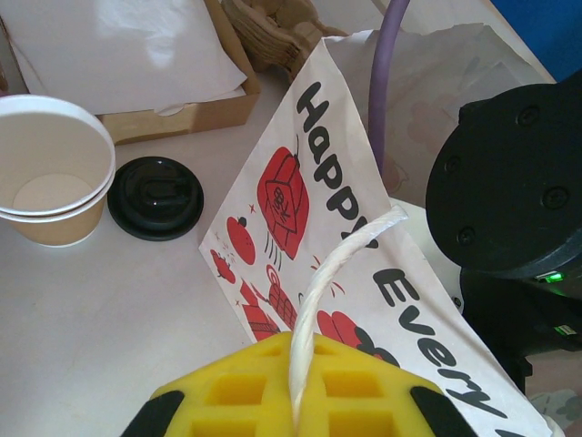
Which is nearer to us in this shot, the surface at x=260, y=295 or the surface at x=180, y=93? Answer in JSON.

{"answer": "surface at x=260, y=295"}

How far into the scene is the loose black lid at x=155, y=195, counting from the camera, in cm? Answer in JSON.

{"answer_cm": 33}

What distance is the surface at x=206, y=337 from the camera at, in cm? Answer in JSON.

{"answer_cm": 32}

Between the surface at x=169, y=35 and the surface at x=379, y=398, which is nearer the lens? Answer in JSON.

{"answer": "surface at x=379, y=398"}

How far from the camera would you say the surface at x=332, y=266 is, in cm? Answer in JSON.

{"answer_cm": 8}

